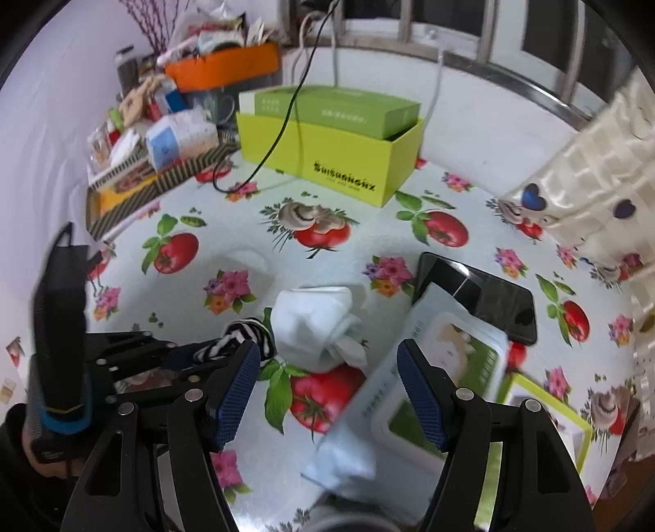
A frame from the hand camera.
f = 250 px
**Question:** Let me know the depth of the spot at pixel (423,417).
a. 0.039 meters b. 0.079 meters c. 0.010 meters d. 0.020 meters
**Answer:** b

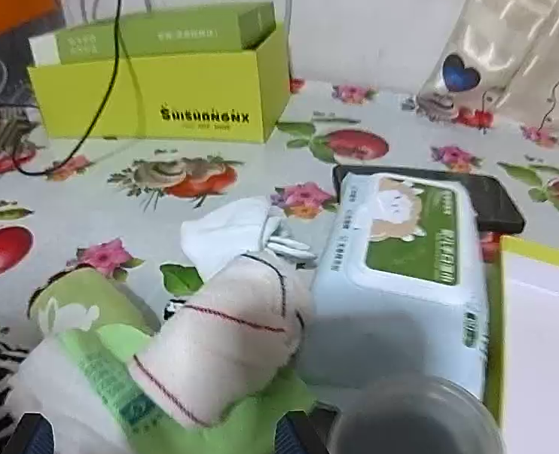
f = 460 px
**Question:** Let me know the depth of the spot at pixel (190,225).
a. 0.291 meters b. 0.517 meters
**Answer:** a

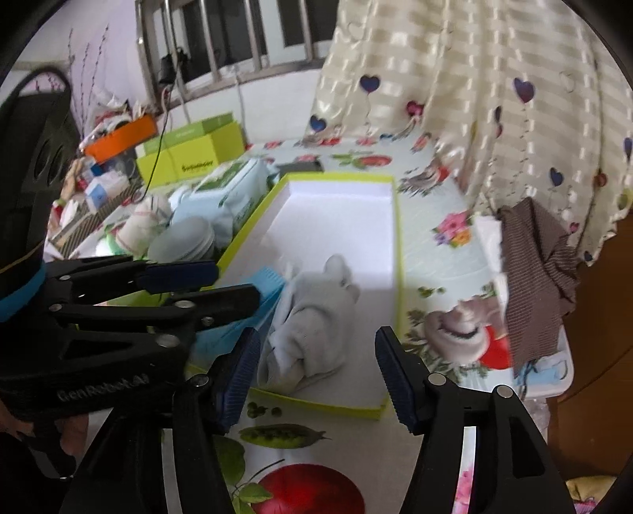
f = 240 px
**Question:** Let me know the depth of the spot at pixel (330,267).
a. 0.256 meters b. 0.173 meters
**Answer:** b

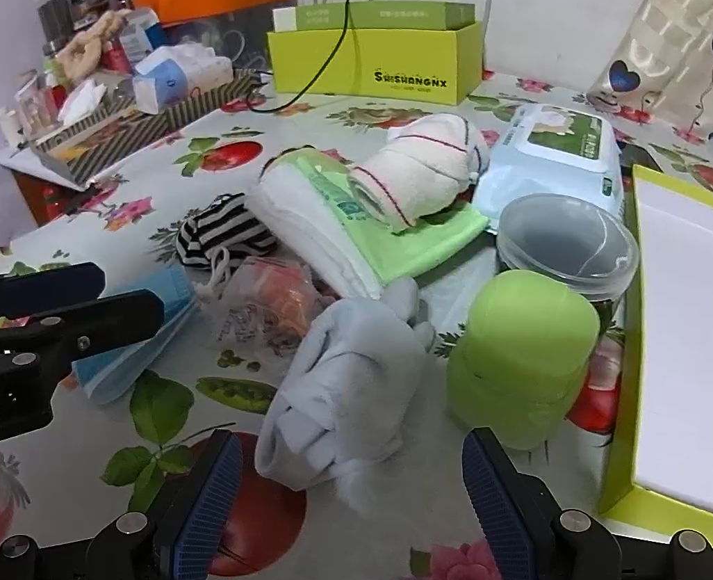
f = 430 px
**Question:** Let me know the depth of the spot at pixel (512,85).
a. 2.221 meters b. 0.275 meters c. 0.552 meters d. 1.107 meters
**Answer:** c

